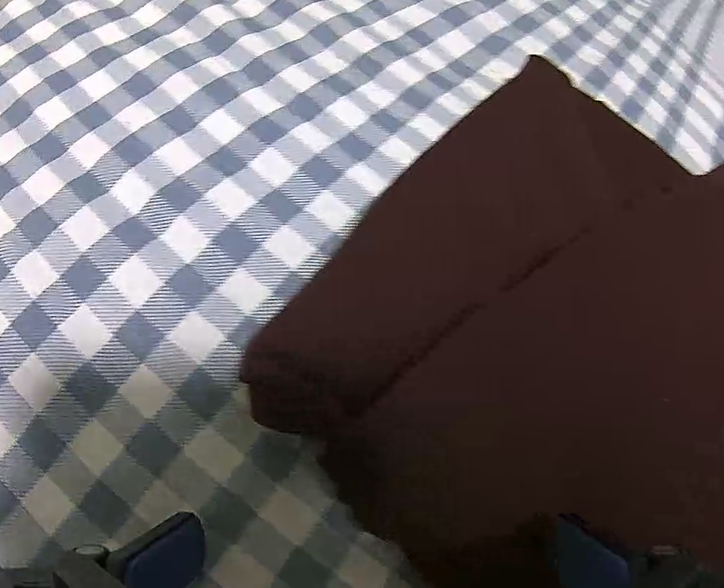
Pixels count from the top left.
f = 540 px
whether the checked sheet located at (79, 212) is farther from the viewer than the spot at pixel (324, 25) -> no
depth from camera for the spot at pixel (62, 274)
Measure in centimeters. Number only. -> 17.0
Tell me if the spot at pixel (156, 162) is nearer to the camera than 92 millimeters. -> no
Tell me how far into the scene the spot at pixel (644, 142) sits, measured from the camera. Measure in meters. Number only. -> 0.279
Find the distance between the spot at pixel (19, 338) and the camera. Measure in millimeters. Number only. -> 156
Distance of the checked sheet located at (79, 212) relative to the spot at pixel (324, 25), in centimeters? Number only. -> 16.2
